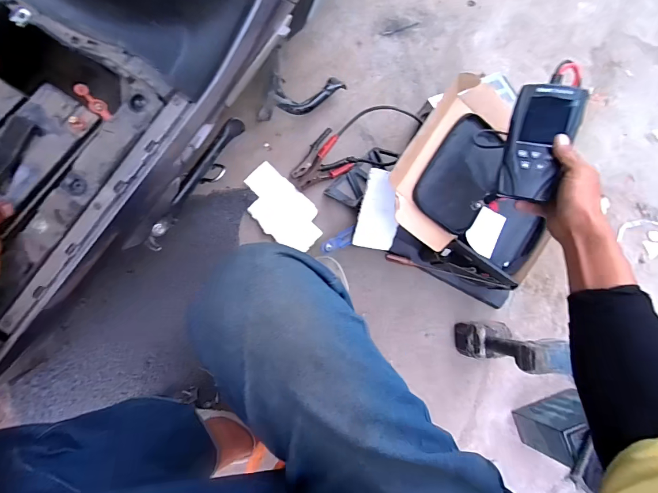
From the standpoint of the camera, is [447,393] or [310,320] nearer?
[310,320]

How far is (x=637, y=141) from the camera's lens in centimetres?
94.6

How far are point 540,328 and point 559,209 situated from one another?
524mm

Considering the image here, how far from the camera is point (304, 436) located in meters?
0.306

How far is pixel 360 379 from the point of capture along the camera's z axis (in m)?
0.306

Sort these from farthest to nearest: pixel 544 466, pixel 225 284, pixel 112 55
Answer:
pixel 544 466 > pixel 112 55 > pixel 225 284

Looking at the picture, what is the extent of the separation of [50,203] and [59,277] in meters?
0.087

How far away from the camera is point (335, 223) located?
2.601ft

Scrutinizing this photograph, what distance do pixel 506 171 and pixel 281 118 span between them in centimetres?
51.8

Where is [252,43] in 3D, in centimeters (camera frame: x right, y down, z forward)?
(-9.6, -25.6, 42.9)

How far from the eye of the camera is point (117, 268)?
690mm

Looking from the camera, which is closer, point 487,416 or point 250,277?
point 250,277

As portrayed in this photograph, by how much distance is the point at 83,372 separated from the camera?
65.0 centimetres

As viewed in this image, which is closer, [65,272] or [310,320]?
[310,320]

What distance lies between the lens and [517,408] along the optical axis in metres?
0.809

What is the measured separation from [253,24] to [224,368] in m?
0.392

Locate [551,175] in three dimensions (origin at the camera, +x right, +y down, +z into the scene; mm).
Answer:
(303, -97, 463)

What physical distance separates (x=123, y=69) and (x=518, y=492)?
1.094 metres

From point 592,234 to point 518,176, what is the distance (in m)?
0.125

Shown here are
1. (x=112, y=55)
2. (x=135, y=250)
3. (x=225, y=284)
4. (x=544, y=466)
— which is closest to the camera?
(x=225, y=284)

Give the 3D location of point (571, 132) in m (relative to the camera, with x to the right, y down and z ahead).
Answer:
(0.323, -0.152, 0.453)

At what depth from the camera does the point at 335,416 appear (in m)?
0.292

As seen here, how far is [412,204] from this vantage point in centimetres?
62.6
